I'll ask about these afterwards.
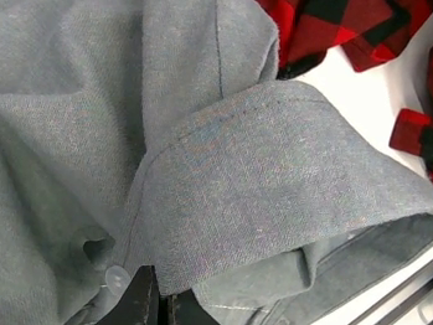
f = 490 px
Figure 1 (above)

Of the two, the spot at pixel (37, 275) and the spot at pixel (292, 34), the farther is the spot at pixel (292, 34).
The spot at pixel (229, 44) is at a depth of 160 mm.
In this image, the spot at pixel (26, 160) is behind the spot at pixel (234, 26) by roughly 45 mm.
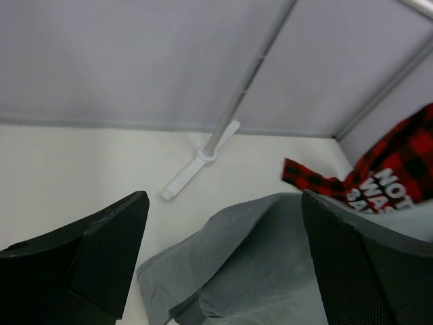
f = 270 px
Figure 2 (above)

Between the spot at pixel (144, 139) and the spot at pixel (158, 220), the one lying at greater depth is the spot at pixel (144, 139).
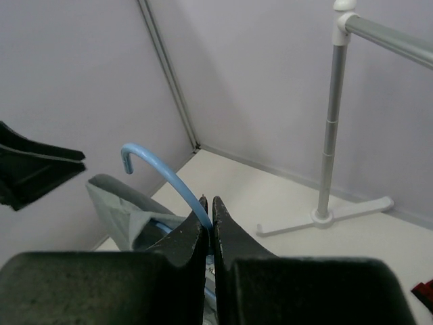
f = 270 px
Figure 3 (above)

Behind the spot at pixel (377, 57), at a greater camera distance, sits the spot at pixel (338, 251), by 149 mm.
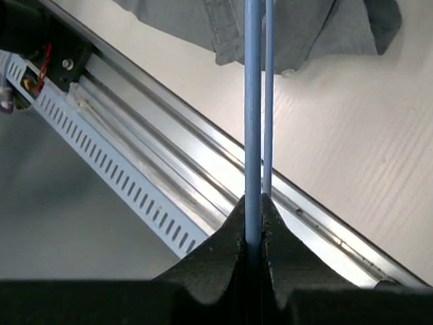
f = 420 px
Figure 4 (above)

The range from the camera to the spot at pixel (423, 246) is 294 mm.
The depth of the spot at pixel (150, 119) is 453 mm.
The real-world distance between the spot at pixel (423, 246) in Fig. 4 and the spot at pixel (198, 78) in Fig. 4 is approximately 258 mm.
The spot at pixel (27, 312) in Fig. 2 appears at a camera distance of 65 mm.
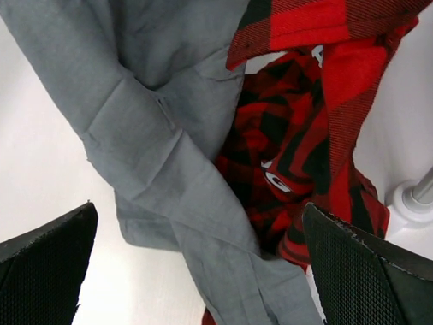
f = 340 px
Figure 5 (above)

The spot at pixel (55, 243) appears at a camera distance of 104 mm.
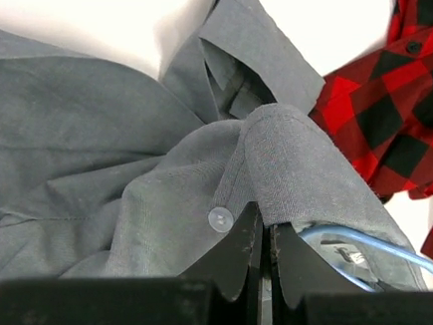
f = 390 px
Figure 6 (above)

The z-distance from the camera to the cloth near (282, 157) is 132 mm.
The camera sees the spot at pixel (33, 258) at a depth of 229 mm.
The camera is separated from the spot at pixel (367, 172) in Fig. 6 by 359 mm.
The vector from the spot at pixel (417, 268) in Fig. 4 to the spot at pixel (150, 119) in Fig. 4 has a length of 297 mm.
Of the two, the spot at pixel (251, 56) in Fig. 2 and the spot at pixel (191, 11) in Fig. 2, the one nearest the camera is the spot at pixel (191, 11) in Fig. 2.
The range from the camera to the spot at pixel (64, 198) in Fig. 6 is 245 mm.
